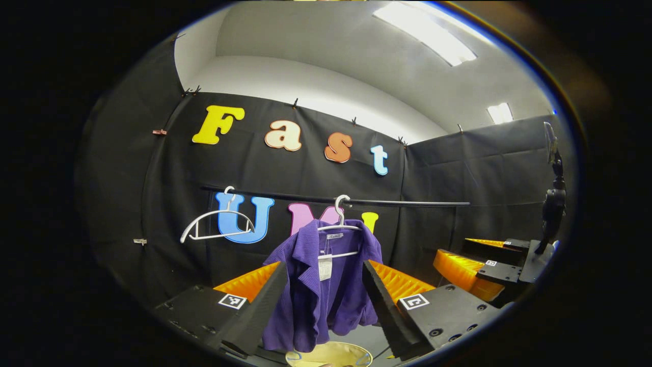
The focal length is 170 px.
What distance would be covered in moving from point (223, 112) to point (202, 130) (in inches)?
7.49

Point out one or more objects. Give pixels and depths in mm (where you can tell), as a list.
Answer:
- purple jacket (326,290): 396 mm
- empty white hanger (216,227)
- black rail (397,203): 417 mm
- pale yellow hamper (331,354)

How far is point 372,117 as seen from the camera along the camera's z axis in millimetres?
1619

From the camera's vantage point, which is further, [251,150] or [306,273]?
[251,150]

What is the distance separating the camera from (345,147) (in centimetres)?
111.6

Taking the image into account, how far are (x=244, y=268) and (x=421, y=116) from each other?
2979 millimetres

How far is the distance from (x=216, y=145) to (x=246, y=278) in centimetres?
93.4

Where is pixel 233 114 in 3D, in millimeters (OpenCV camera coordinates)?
(-582, -505, 814)

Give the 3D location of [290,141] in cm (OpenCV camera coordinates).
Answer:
(-22.2, -30.6, 95.4)

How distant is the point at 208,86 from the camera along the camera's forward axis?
0.833 m

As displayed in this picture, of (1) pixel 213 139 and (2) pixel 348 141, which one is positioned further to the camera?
(2) pixel 348 141

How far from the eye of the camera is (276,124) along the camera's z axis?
3.071 ft

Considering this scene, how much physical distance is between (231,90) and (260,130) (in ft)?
2.085

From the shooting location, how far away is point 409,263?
3.273 ft

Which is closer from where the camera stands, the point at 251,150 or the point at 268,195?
the point at 268,195

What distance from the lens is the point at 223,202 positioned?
2.424 feet

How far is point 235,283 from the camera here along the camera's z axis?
0.289 ft

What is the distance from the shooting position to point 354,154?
114.0 cm
